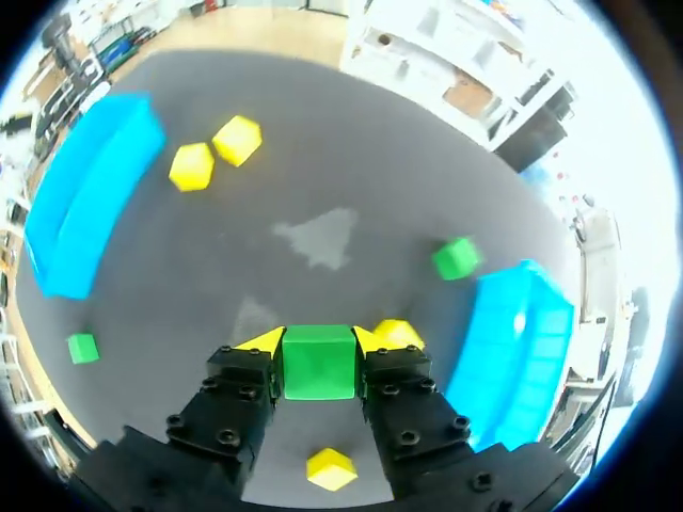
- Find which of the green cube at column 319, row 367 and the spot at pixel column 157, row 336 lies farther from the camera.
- I think the spot at pixel column 157, row 336.
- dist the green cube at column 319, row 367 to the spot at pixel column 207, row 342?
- Close to 12.3 cm.
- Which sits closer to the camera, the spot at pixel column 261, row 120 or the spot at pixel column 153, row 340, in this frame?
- Should be the spot at pixel column 153, row 340.
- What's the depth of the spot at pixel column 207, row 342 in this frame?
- The depth is 16.1 cm.
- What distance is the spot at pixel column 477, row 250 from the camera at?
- About 21.1 cm.
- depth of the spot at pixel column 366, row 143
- I'd say 22.5 cm.
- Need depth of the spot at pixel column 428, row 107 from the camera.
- Estimated at 109.1 cm.
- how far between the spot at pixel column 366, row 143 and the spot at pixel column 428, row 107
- I'd say 129.1 cm.
